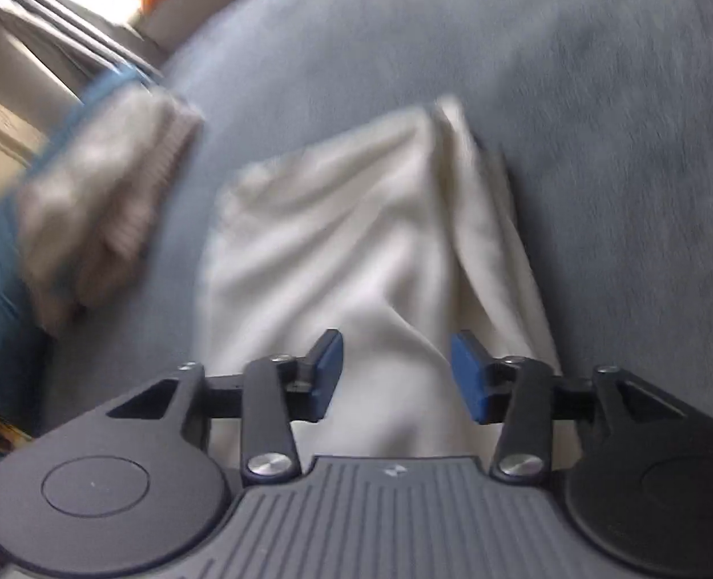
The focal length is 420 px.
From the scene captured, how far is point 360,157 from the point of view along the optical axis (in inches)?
9.55

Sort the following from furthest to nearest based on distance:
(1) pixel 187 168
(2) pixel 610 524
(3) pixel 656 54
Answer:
(1) pixel 187 168 > (3) pixel 656 54 > (2) pixel 610 524

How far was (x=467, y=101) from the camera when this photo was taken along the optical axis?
0.868 ft

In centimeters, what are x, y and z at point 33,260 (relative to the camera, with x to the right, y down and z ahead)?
(-55.7, -2.9, 57.0)

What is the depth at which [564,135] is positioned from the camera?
210mm

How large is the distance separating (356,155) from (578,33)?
0.588 feet

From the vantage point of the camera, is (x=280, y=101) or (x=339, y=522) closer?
(x=339, y=522)

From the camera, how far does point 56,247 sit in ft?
1.82

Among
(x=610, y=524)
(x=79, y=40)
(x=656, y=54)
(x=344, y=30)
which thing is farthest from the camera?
(x=79, y=40)

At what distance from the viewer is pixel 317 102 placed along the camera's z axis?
1.261ft

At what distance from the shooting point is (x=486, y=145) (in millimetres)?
243

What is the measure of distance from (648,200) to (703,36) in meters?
0.13

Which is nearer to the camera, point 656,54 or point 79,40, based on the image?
point 656,54

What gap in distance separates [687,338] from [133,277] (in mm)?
590

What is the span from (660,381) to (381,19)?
0.41 m

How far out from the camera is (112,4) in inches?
56.95

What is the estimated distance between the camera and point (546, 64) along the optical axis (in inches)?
9.15

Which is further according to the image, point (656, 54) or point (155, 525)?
point (656, 54)

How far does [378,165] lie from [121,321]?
44.1 cm

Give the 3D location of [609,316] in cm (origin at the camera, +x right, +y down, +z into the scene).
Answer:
(11.5, 1.5, 16.9)

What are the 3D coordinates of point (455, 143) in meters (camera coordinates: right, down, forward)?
(0.055, -0.080, 0.220)

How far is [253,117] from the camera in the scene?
1.507ft

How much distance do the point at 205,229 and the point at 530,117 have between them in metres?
0.34
